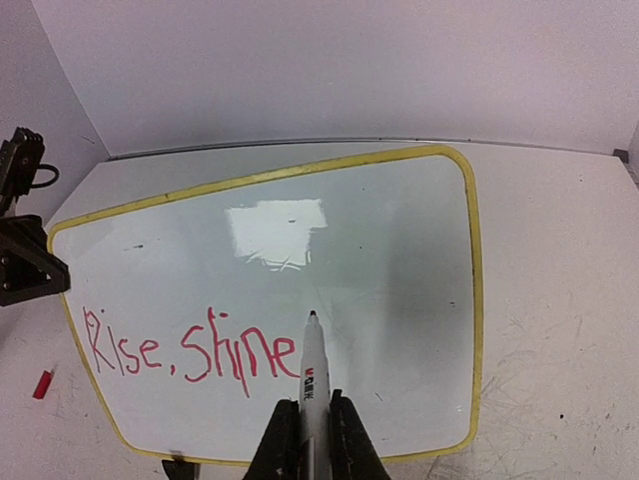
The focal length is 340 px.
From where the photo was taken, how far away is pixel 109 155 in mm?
814

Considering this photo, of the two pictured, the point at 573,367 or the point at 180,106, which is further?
the point at 180,106

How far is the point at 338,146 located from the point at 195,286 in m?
0.404

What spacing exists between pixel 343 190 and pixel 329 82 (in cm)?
41.6

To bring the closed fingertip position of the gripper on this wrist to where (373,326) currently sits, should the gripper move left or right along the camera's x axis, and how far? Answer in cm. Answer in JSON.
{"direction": "right", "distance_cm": 3.4}

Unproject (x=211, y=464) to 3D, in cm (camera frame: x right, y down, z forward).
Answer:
(-8.2, 18.1, 23.4)

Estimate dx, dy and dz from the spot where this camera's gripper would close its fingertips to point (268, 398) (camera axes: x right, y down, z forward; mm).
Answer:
(-31, 52, 118)

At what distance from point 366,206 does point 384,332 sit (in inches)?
2.89

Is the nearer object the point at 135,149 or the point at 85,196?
the point at 85,196

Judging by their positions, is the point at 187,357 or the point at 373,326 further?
the point at 187,357

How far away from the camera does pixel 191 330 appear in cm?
20.8

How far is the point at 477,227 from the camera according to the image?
17.4cm

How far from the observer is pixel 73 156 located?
69.8 centimetres

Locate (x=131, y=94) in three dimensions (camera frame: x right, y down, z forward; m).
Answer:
(-0.394, -0.323, 0.637)

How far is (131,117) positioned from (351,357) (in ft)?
2.473

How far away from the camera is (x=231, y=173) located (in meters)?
0.555

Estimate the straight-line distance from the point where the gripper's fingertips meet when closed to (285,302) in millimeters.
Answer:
105

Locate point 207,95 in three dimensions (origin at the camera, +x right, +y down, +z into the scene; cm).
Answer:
(-20.0, -28.1, 60.0)

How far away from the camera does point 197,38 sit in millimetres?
507

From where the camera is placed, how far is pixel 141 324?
0.699ft

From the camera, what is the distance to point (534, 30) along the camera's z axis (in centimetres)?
34.8

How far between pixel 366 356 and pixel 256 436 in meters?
0.105

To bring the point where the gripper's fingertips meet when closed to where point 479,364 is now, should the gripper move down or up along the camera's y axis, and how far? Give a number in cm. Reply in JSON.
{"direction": "down", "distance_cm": 2.5}

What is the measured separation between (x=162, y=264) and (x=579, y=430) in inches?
13.93

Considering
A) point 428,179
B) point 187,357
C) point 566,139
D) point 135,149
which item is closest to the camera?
point 428,179

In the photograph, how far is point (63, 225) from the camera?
207 mm

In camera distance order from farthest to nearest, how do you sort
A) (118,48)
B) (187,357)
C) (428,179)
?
(118,48)
(187,357)
(428,179)
